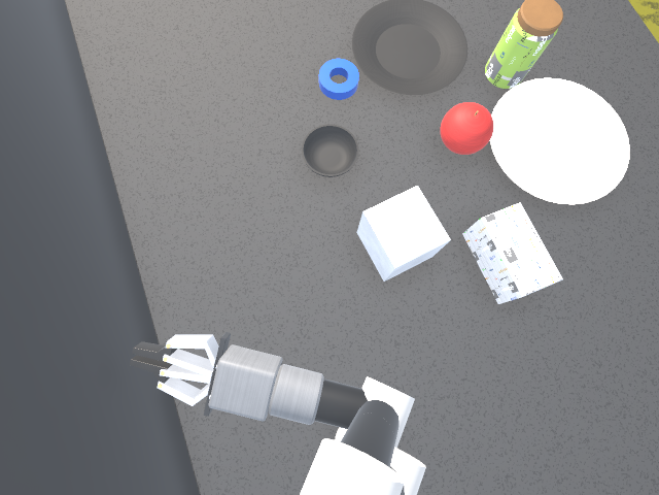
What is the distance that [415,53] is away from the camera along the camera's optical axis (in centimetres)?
72.2

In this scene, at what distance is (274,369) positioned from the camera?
1.419ft

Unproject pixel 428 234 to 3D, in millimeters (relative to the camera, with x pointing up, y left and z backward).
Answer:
(17, -131, -538)

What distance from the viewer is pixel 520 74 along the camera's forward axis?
67.1 cm

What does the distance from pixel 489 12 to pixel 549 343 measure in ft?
1.95

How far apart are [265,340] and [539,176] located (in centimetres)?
50.5

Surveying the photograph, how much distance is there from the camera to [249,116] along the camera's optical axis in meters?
0.69

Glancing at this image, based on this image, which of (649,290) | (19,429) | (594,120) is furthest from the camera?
(594,120)

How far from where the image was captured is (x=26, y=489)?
282 mm

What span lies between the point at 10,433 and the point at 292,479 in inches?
14.11

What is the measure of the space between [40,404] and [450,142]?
595 mm

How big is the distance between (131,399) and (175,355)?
0.295 ft

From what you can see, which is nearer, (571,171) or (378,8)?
(571,171)

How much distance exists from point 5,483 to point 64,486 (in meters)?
0.06

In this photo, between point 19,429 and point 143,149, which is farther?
point 143,149

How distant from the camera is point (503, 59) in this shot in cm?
65.6

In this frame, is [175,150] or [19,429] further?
[175,150]

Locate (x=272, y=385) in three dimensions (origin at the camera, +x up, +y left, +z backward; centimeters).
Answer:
(-14.3, 6.0, -42.5)

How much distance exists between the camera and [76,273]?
0.46 m

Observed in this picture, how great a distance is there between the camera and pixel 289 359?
1.917 feet

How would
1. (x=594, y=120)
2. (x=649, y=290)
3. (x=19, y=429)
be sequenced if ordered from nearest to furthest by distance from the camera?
1. (x=19, y=429)
2. (x=649, y=290)
3. (x=594, y=120)

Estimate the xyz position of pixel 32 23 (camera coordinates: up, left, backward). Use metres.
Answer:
(0.323, 0.429, -0.589)

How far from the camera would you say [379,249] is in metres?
0.55
